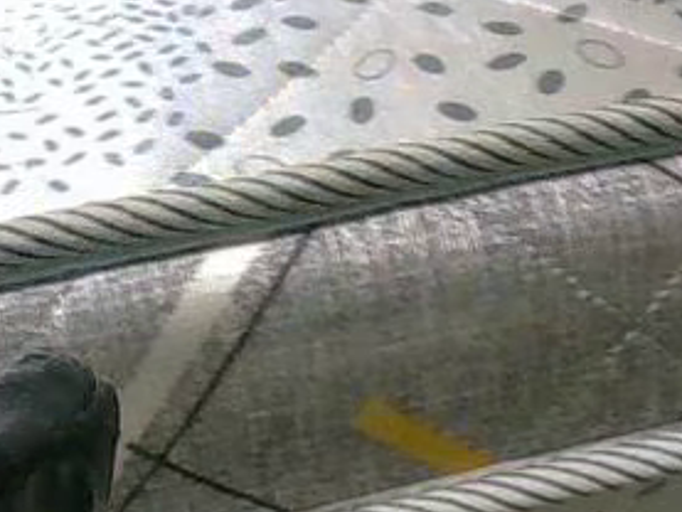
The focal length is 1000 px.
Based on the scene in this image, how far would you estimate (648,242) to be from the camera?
0.621 ft

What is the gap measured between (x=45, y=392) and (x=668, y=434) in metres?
0.15

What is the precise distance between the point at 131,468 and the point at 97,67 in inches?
3.38

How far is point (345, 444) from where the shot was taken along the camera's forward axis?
0.19 m

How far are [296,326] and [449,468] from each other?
4.4 cm

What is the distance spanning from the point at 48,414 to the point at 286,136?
121 mm

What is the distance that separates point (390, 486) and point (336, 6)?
0.11m

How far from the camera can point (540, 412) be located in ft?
0.64

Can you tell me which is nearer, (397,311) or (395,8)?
(397,311)

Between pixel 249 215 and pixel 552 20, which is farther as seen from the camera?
pixel 552 20

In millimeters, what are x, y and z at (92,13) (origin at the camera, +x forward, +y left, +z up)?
(231, 55, 53)

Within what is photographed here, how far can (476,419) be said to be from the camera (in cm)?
19.3

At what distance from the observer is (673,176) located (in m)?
0.19

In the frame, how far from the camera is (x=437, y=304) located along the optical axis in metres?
0.18

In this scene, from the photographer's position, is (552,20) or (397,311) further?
(552,20)

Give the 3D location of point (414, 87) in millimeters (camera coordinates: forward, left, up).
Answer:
(206, -15, 33)

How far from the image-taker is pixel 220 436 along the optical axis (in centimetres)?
18.3

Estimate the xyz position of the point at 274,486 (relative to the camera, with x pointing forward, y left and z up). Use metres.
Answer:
(0.189, 0.013, -0.044)

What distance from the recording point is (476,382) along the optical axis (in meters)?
0.19

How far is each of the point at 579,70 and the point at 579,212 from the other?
0.04 metres

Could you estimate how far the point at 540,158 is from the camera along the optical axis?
0.613ft
